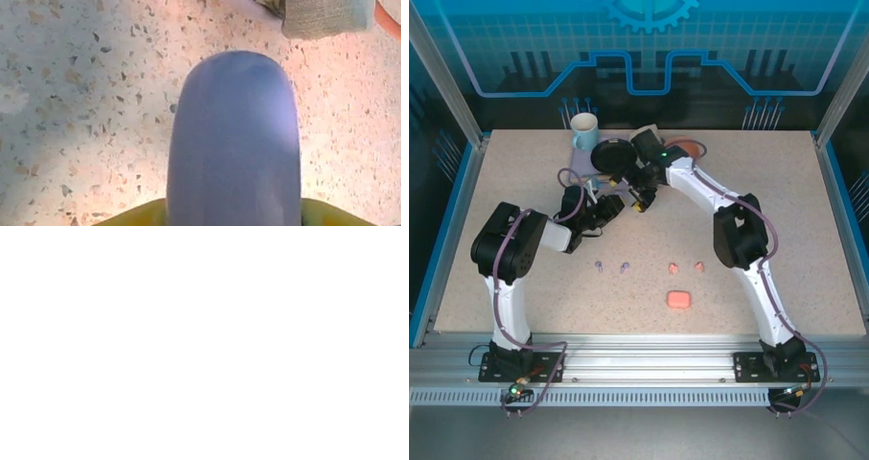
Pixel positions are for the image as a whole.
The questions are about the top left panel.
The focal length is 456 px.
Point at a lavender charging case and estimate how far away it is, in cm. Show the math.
Location: (232, 168)
Endpoints: (167, 195), (300, 195)
Apparent size = 300 − 167 = 133 px
Physical size ≈ 1.9 cm
Distance from the camera = focal length × physical size / apparent size = 456 × 1.9 / 133 = 6.5 cm
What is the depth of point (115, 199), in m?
0.12
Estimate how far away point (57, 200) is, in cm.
10.6
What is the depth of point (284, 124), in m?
0.07
